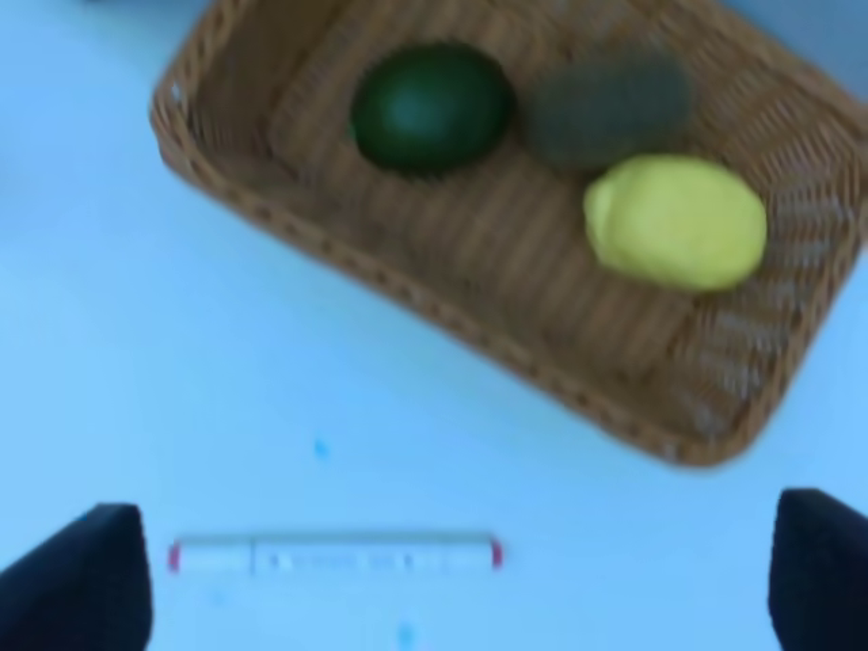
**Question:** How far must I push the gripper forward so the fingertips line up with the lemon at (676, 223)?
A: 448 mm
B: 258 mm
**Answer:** B: 258 mm

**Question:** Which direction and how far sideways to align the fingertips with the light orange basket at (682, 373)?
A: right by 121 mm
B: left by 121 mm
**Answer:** A: right by 121 mm

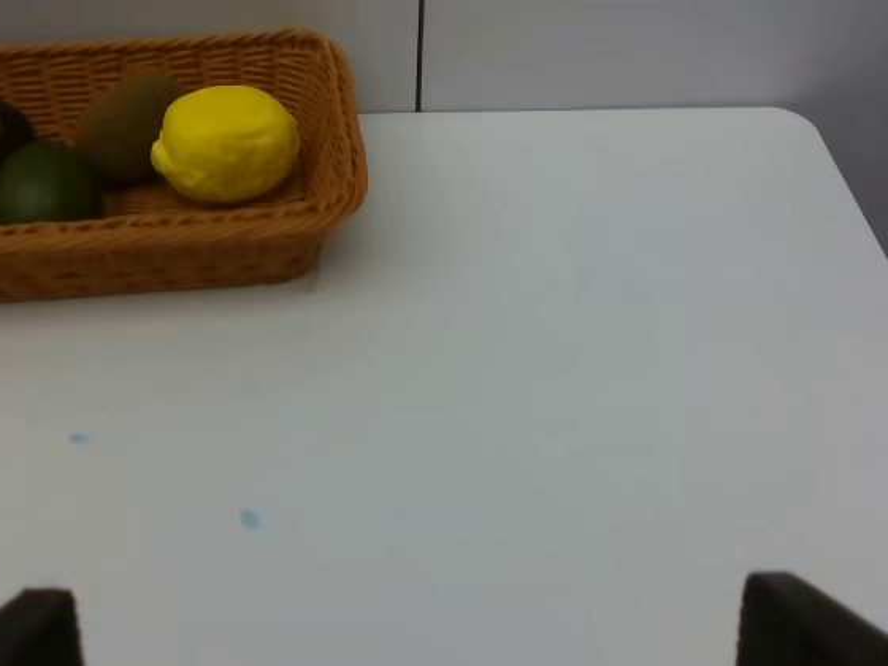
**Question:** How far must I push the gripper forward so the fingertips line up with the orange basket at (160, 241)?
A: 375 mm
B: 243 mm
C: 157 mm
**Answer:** A: 375 mm

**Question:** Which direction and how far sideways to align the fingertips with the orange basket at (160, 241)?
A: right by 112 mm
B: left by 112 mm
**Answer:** B: left by 112 mm

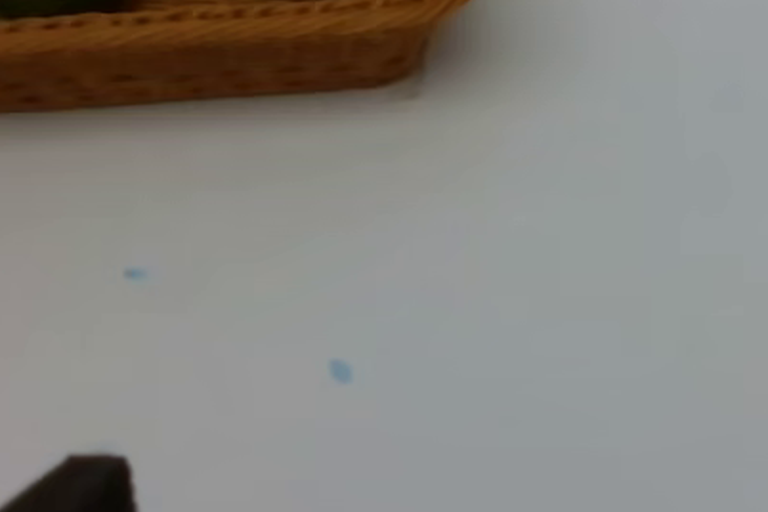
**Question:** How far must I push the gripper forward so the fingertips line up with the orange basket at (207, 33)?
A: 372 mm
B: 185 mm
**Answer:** A: 372 mm

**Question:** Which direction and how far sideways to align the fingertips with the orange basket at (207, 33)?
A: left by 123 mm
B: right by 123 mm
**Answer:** A: left by 123 mm

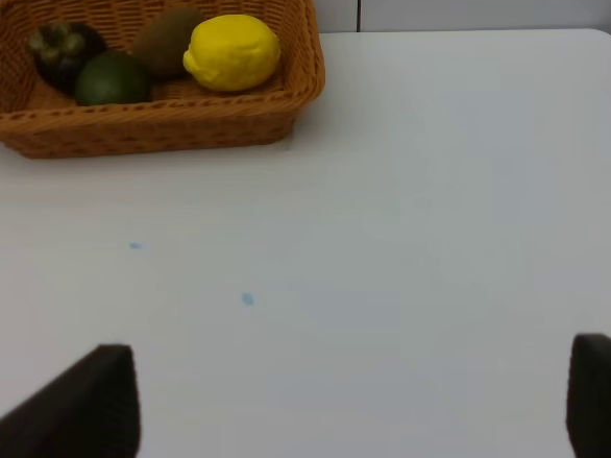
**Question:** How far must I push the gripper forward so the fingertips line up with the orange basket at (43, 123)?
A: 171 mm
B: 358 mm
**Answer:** B: 358 mm

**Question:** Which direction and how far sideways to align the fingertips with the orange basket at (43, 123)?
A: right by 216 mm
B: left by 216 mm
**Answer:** B: left by 216 mm

